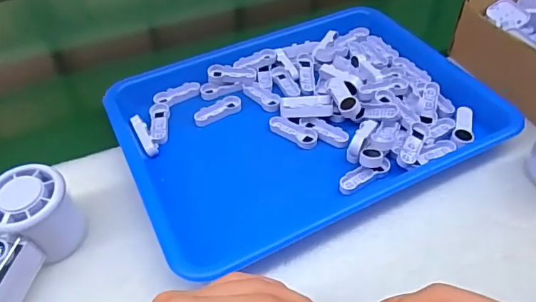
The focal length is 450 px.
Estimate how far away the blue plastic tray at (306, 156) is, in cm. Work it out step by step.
Endpoints: (165, 262), (523, 116)
Physical size ≈ 38.1 cm
Size in the image = √((523 - 165)² + (262 - 116)²) = 387 px
Depth = focal length × physical size / size in the image = 450 × 38.1 / 387 = 44.3 cm
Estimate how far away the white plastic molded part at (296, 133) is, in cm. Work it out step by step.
Endpoints: (268, 123), (316, 142)
Physical size ≈ 5.0 cm
Size in the image = √((316 - 268)² + (142 - 123)²) = 52 px
Depth = focal length × physical size / size in the image = 450 × 5.0 / 52 = 43.3 cm
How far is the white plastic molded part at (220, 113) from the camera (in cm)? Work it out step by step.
Endpoints: (194, 120), (241, 100)
Physical size ≈ 5.2 cm
Size in the image = √((241 - 194)² + (120 - 100)²) = 51 px
Depth = focal length × physical size / size in the image = 450 × 5.2 / 51 = 45.9 cm
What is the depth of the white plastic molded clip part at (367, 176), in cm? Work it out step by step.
Endpoints: (338, 189), (389, 160)
Physical size ≈ 5.0 cm
Size in the image = √((389 - 338)² + (189 - 160)²) = 59 px
Depth = focal length × physical size / size in the image = 450 × 5.0 / 59 = 38.1 cm
